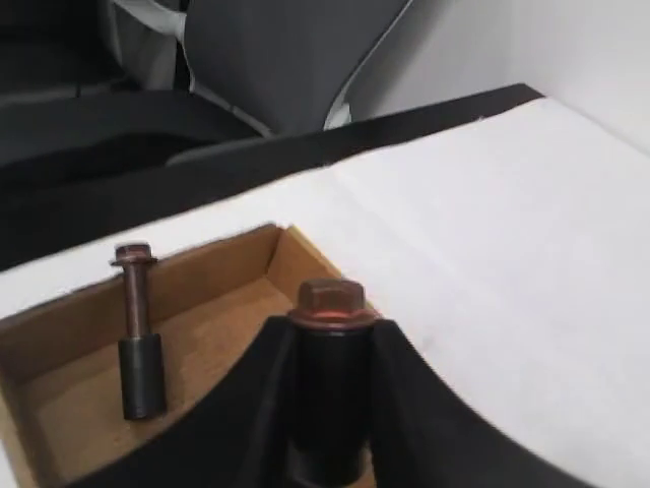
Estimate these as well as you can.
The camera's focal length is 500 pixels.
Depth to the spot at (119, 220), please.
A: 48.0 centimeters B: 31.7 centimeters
B

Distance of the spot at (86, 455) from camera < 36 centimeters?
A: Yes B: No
A

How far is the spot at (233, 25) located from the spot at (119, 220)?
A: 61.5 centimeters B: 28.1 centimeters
A

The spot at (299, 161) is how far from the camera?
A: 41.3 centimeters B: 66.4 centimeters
A

